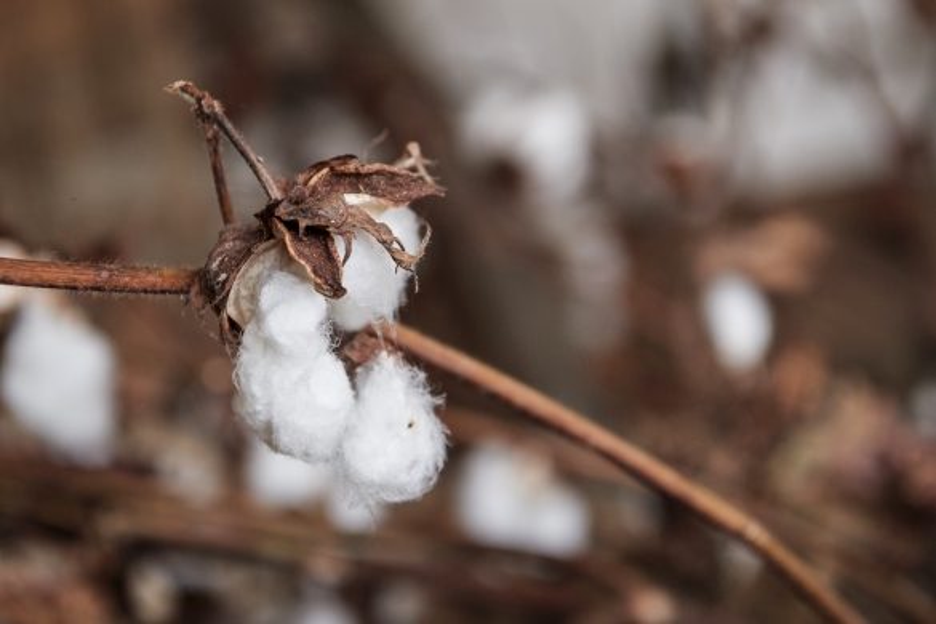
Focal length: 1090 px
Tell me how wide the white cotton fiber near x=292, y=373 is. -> 2.1cm.
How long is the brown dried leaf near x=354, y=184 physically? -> 3.1cm.
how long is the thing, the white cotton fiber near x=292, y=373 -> 3.8cm.
